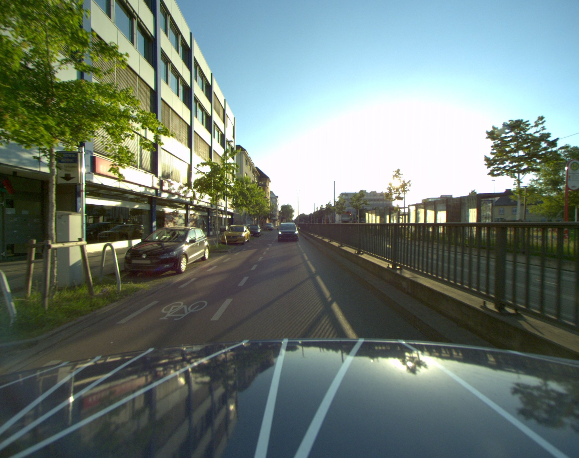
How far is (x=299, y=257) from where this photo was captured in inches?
431

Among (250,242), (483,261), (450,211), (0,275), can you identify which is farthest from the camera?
(250,242)

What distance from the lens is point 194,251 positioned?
8.03 meters

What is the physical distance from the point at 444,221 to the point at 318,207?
54061 millimetres

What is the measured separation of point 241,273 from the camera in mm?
7632

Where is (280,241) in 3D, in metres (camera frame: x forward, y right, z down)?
(19.76, -0.83, 1.15)

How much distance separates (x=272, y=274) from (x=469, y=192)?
3309cm

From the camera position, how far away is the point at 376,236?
5.94m

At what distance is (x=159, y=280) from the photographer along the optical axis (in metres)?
6.78

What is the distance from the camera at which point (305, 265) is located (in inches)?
345

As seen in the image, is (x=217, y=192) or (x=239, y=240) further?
(x=239, y=240)

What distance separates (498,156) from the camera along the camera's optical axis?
9.18m

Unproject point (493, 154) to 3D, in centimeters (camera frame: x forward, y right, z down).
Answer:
(962, 863, -317)

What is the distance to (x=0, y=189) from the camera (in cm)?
912

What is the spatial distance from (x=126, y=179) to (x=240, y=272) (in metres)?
8.46

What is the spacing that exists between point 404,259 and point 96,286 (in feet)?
22.6

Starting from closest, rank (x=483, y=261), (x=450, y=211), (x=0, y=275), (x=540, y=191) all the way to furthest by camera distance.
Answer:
(x=483, y=261)
(x=0, y=275)
(x=450, y=211)
(x=540, y=191)

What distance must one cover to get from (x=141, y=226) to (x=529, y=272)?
60.2ft

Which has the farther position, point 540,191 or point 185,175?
point 540,191

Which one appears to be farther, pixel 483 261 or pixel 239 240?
pixel 239 240

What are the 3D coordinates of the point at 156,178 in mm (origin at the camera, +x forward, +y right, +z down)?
(13993, -8426, -3167)

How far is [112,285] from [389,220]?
23.3 meters

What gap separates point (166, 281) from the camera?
21.8ft
